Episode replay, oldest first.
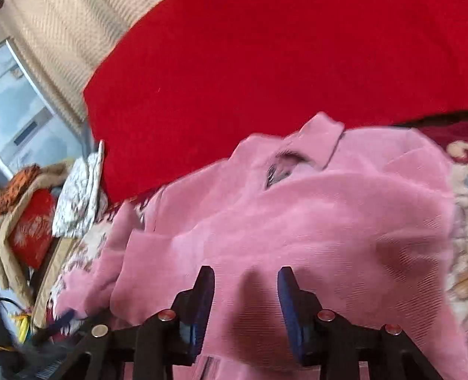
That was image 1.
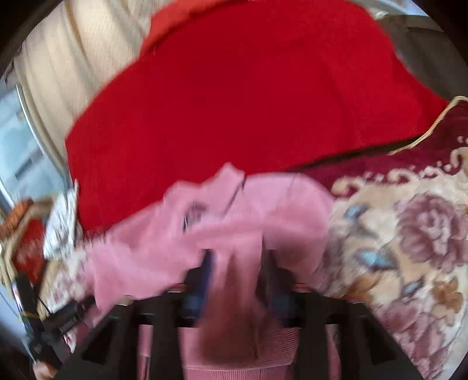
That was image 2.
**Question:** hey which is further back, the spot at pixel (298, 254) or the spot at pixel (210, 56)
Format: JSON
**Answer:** {"estimate": "spot at pixel (210, 56)"}

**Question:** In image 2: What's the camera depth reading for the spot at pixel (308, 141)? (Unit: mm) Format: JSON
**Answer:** {"estimate_mm": 289}

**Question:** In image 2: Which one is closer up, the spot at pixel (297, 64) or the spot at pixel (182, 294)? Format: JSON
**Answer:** {"estimate": "spot at pixel (182, 294)"}

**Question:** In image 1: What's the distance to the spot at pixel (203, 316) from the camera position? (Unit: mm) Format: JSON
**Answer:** {"estimate_mm": 87}

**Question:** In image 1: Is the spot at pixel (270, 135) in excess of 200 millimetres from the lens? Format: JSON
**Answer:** {"estimate": true}

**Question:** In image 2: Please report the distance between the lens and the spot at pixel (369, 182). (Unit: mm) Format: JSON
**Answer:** {"estimate_mm": 193}

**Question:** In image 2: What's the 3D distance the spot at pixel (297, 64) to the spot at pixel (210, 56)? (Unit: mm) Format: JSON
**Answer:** {"estimate_mm": 193}

